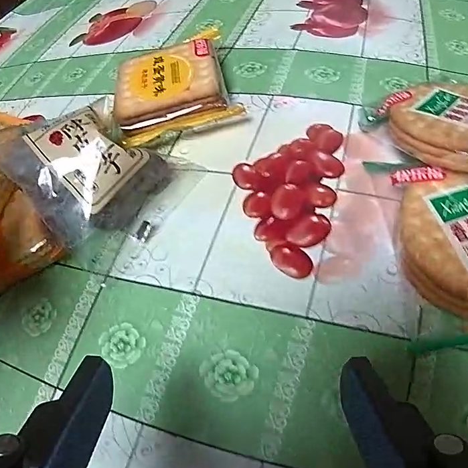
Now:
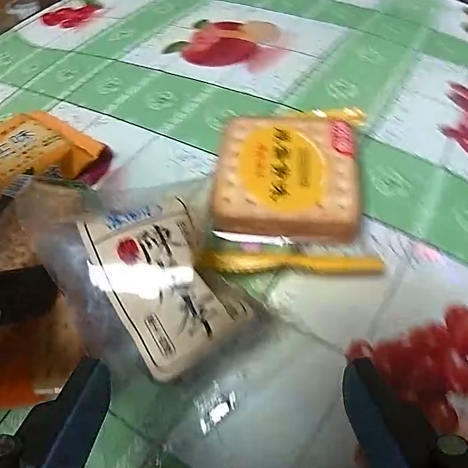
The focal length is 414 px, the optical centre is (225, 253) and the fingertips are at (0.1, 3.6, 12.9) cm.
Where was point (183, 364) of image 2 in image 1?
[106, 196]
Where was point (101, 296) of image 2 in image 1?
[45, 172]
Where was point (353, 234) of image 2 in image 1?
[220, 102]
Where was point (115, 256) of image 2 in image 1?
[49, 143]
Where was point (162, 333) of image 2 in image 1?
[88, 180]
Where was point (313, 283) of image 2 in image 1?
[198, 141]
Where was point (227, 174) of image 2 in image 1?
[123, 93]
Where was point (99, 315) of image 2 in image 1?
[46, 185]
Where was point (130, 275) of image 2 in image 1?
[61, 151]
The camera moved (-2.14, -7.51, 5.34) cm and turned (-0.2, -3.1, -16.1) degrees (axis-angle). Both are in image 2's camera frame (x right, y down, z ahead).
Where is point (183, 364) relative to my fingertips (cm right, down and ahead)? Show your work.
In image 1: (106, 196)
Lens distortion: small
Without the rotation = (106, 196) rotated by (0.2, 3.1, 16.1) degrees = (150, 168)
Shift in y = 168 - 364 = -196 px
Pixels from centre = 168 - 253 = -85 px
Depth = (focal length * move down - pixels from centre * move ahead) / shift = (414 * (-7.51) - (-85) * 5.34) / (-196) = (-3109.14 - (-453.9)) / (-196) = -2655.24 / (-196) = 13.5 cm
Right of the camera ≈ -1.4 cm
Down from the camera ≈ 3.8 cm
From the fingertips = (right, down, depth) - fingertips = (-1.4, 3.8, 13.5) - (0.1, 3.6, 12.9) = (-1.5, 0.2, 0.6) cm
Between the fingers? maybe
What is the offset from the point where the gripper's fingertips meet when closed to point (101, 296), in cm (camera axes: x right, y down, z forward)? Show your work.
In image 1: (45, 172)
Lens distortion: too large to triangulate
Depth ≈ 13.1 cm
Right of the camera ≈ -4.1 cm
Down from the camera ≈ 1.4 cm
From the fingertips = (right, down, depth) - fingertips = (-4.1, 1.4, 13.1) - (0.1, 3.6, 12.9) = (-4.2, -2.2, 0.2) cm
Between the fingers? no
